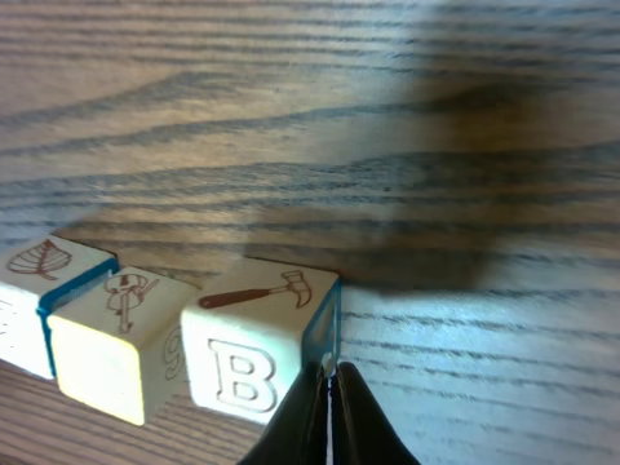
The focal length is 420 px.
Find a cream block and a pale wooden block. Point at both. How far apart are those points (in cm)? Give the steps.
Cream block: pixel (116, 331), depth ~ 11.0 cm
Pale wooden block: pixel (22, 283), depth ~ 11.8 cm
Difference across the image ~ 3.3 cm
Depth difference = 11.8 - 11.0 = 0.8 cm
Distance = sqrt(difference across the image**2 + depth difference**2) = sqrt(3.3**2 + 0.8**2) = 3.4 cm
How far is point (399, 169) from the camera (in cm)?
9.9
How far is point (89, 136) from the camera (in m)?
0.124
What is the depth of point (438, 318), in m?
0.110
